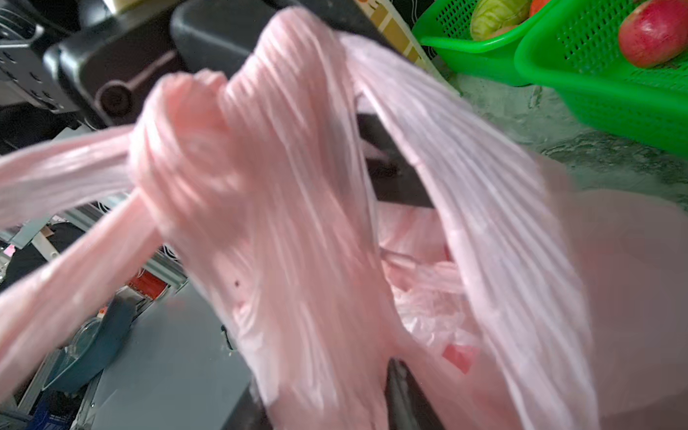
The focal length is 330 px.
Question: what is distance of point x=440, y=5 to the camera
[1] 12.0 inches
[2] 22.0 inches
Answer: 2

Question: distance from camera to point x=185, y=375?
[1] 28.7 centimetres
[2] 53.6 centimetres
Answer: 2

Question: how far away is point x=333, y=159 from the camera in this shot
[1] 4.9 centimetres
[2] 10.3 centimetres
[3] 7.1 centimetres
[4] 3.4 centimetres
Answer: 3

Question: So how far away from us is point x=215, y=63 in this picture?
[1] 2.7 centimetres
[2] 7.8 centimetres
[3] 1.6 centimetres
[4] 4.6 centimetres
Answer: 2

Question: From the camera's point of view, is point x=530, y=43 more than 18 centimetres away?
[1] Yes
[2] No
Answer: 1

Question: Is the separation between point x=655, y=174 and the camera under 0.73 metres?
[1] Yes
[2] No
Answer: 1

